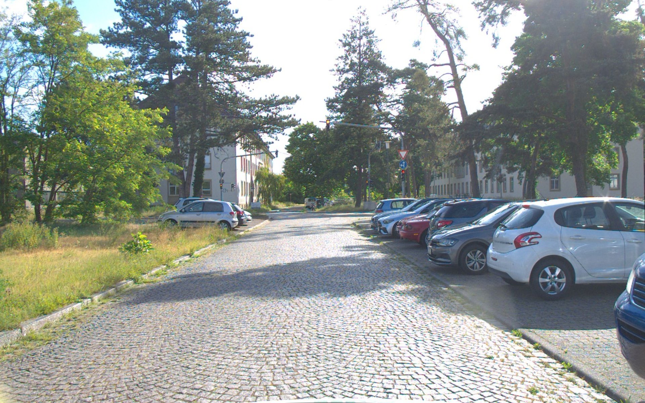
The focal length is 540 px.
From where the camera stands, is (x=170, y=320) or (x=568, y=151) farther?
(x=568, y=151)

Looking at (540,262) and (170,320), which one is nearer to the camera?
(170,320)

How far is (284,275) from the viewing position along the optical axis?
1102 cm

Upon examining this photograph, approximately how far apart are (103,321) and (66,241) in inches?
517

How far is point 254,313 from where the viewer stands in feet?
23.7

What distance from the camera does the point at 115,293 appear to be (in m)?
9.56

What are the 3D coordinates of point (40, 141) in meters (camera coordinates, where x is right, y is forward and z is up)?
(-11.53, 21.75, 2.17)

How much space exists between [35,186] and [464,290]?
67.1 ft

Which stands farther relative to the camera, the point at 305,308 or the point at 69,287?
the point at 69,287

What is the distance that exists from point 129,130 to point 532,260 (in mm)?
22664

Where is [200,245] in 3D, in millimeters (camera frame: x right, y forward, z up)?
(-4133, 17649, -1465)

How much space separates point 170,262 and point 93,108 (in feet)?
48.4

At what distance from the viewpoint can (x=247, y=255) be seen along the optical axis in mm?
15283

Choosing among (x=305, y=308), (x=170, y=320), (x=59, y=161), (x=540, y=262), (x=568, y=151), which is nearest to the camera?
(x=170, y=320)

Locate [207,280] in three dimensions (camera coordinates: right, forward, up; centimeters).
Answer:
(-234, 1058, -153)

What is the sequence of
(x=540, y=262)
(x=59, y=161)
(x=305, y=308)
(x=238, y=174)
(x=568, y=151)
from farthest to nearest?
(x=238, y=174), (x=568, y=151), (x=59, y=161), (x=540, y=262), (x=305, y=308)

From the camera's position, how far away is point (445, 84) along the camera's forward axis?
42586 millimetres

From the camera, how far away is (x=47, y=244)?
18.1 metres

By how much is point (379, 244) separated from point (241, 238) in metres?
7.02

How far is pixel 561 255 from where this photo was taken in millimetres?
8283

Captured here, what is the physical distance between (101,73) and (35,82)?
4.90m

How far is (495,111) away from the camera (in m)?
26.8

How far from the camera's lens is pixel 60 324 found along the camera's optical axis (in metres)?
7.37
